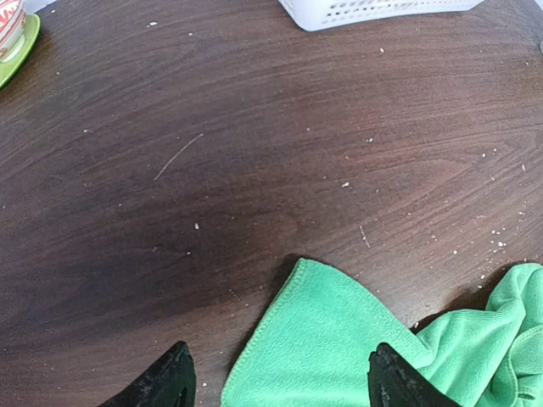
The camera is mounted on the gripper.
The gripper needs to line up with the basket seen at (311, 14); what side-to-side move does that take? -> Right: 1.1 inches.
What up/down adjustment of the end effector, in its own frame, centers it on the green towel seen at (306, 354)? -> Down: 3.5 inches.
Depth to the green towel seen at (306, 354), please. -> About 7.6 inches.
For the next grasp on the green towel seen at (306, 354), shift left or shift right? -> Right.
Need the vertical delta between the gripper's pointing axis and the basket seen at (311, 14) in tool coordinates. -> Up: 6.3 inches.
